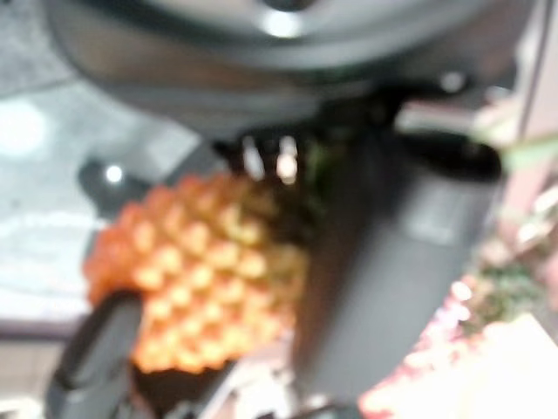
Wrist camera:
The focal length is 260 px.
Quick one: point (426,284) nearer the lens than point (239,191)? Reply YES or NO. YES
Point (390,268) or point (215,387), which one's closer? Point (390,268)
So how far away from us is point (350,340) in this picture? (in mm) Approx. 82 mm
